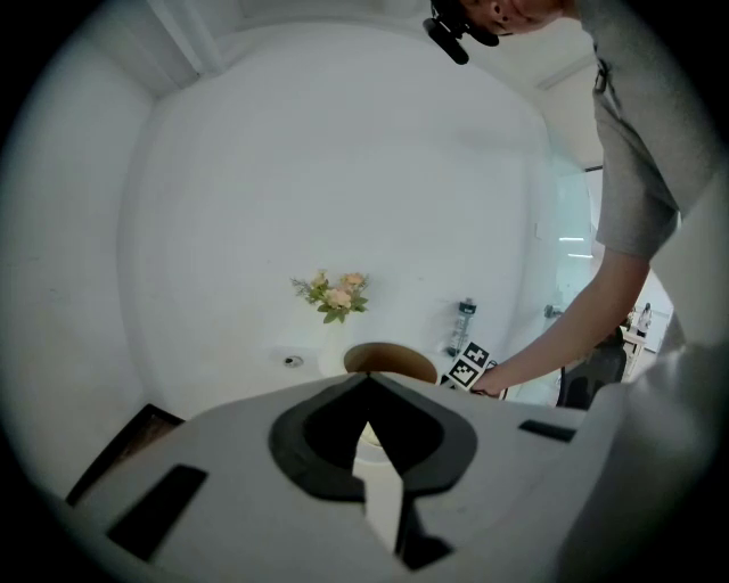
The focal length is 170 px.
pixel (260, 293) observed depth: 56.2 cm
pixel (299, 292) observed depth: 44.3 cm
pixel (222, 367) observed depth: 57.5 cm
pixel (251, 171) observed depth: 47.4 cm
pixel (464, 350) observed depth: 33.4 cm
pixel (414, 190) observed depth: 57.0 cm
